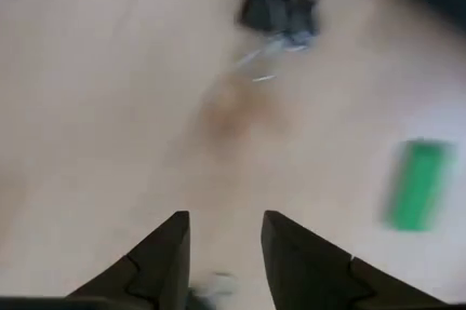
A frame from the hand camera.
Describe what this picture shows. A blurry view of a pale surface shows two dark gripper fingers at the bottom, a green rectangular object on the right and a black object with a shiny part at the top.
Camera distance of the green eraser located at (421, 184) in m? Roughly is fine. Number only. 0.19
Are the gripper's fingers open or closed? Open, with a gap between them.
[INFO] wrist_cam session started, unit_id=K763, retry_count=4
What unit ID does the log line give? The unit ID in the log line is K763.
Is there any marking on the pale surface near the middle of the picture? Yes, there is a blurry brownish patch on it.
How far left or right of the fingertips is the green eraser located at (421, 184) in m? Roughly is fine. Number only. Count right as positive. 0.12
